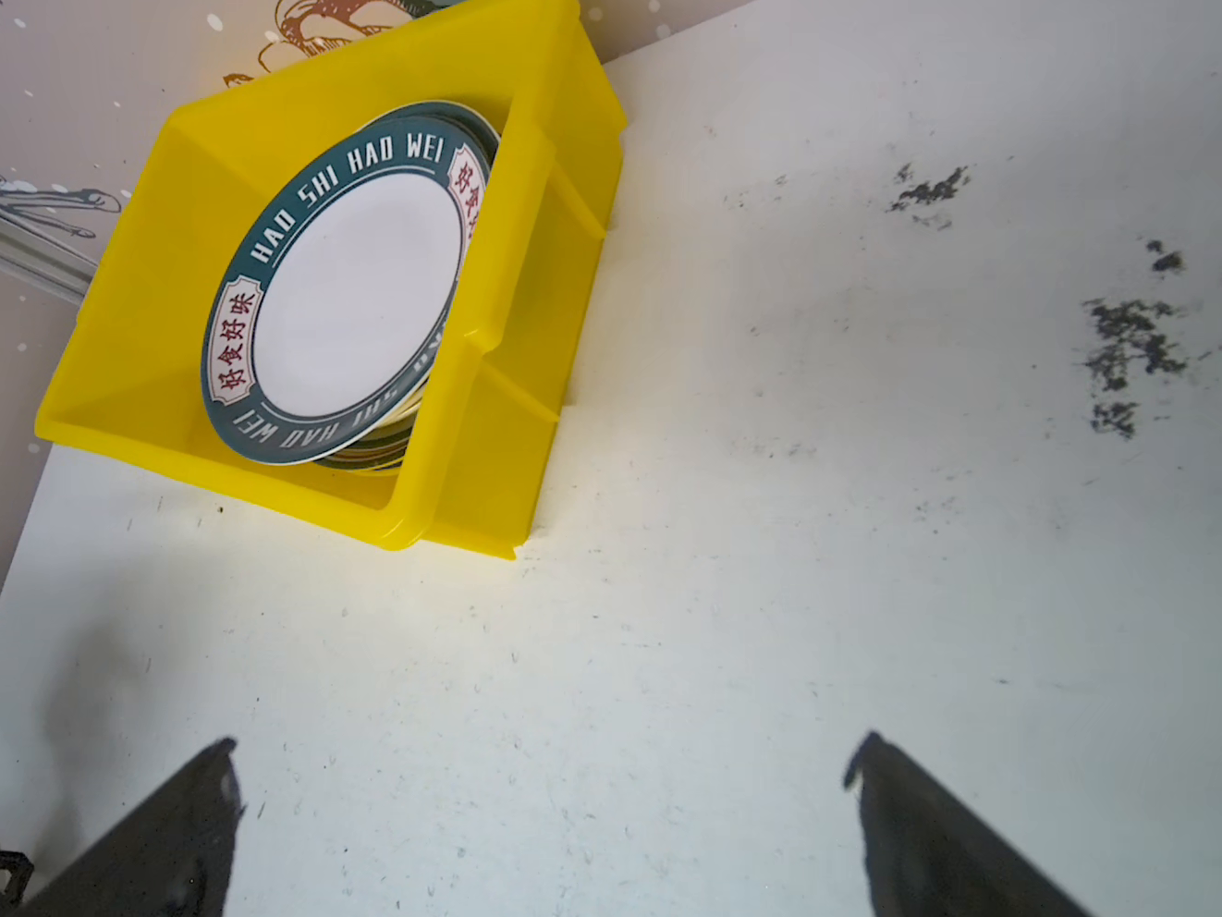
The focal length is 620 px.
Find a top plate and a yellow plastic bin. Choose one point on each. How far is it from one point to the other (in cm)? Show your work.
Top plate: at (327, 319), depth ≈ 31.8 cm
Yellow plastic bin: at (500, 53), depth ≈ 31.1 cm
Offset in the image plane ≈ 15.2 cm
Depth offset = 31.8 - 31.1 = 0.7 cm
Total distance = sqrt(offset in the image plane^2 + depth offset^2) = sqrt(15.2^2 + 0.7^2) = 15.2 cm
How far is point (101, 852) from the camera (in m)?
0.07
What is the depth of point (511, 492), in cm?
28.8
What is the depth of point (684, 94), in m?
0.34
